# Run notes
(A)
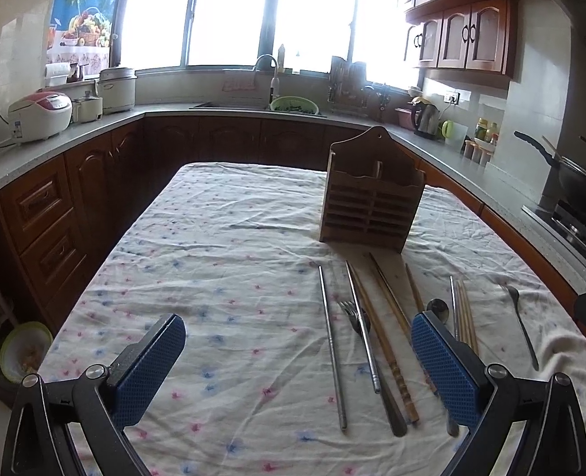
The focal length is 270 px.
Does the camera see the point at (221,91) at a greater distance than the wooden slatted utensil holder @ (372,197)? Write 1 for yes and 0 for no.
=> 1
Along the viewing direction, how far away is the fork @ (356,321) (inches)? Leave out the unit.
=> 11.6
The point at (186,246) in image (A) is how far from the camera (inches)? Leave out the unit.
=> 14.7
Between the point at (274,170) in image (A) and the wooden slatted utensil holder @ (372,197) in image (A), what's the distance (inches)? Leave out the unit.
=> 14.0
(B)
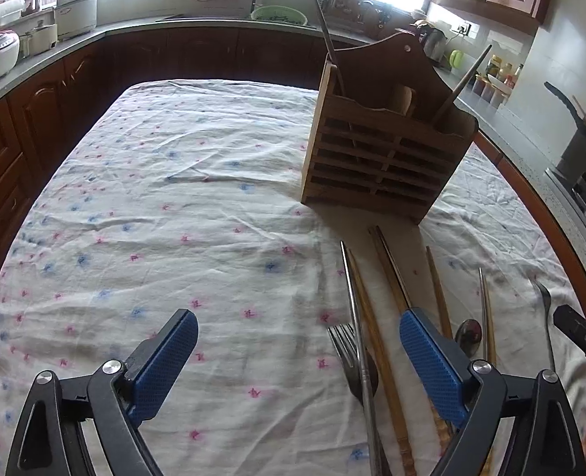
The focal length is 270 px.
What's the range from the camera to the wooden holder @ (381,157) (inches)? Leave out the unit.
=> 9.1
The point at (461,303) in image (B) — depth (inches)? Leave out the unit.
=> 8.9
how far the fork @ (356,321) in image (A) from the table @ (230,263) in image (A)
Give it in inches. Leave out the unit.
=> 7.0
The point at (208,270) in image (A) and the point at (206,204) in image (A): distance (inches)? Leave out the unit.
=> 7.7
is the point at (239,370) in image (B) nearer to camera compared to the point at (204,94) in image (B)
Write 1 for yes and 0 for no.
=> 1
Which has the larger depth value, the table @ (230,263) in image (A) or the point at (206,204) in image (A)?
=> point at (206,204) in image (A)
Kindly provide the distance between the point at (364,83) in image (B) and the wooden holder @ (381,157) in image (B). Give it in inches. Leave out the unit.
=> 3.0
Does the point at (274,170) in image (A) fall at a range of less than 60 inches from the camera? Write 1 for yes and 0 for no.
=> 1
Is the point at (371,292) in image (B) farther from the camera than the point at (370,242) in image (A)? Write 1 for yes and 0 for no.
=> 0
